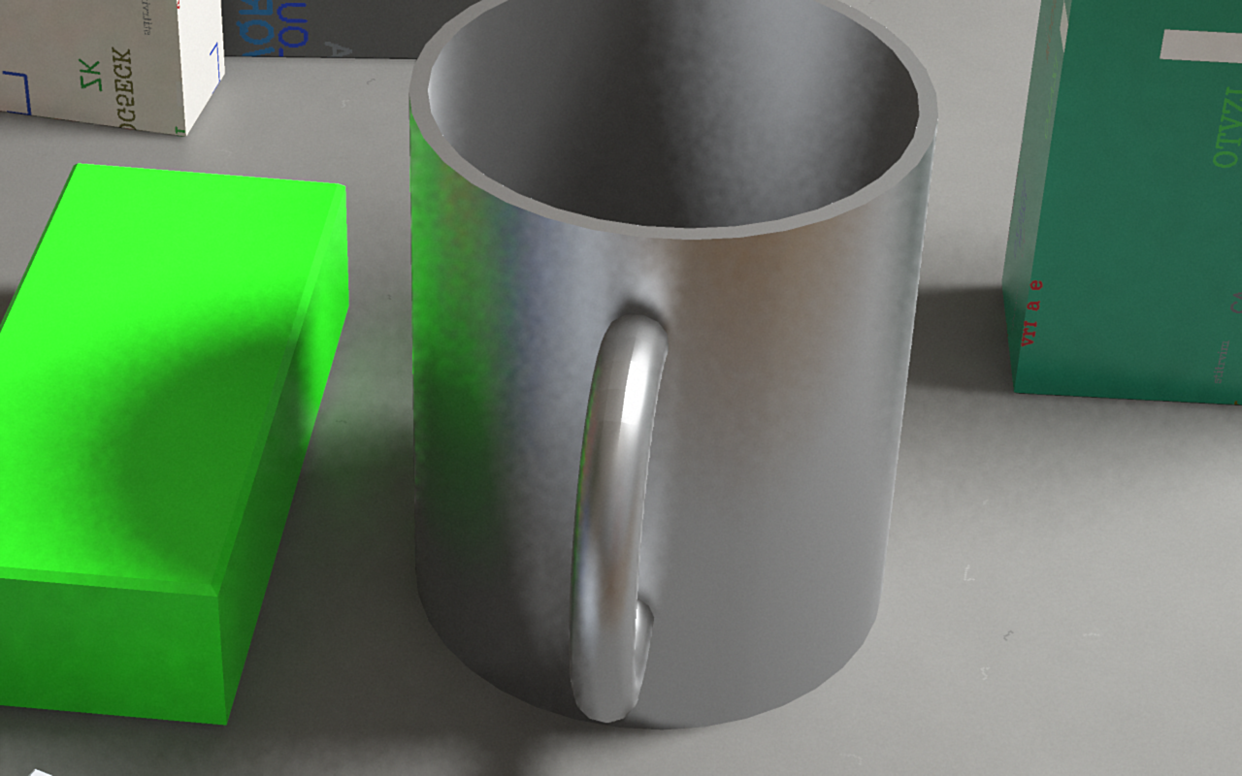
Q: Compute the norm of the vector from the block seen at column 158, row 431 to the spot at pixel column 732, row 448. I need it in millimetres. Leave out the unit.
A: 107
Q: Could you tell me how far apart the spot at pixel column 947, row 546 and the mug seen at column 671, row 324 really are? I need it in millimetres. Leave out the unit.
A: 112
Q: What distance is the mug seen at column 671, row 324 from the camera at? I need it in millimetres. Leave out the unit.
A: 425
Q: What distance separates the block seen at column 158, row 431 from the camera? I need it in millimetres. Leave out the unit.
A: 486
